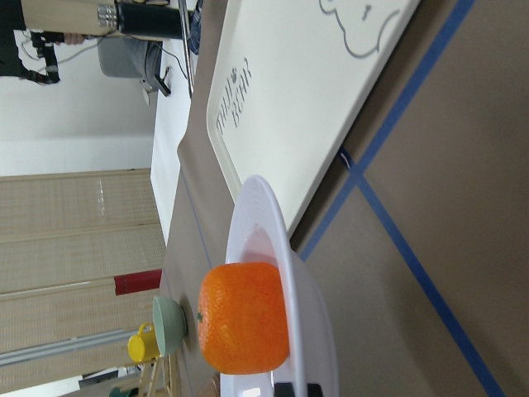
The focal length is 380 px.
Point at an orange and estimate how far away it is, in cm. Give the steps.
Pixel: (243, 331)
Opposite edges: (236, 264), (246, 373)
Size in pixels = √((246 − 236)² + (373 − 264)²) = 109 px
Real size ≈ 5.4 cm
Distance = focal length × real size ÷ size in pixels = 380 × 5.4 ÷ 109 = 18.8 cm
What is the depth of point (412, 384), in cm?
25.7
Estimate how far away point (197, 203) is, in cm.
69.6
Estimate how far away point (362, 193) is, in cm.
28.7
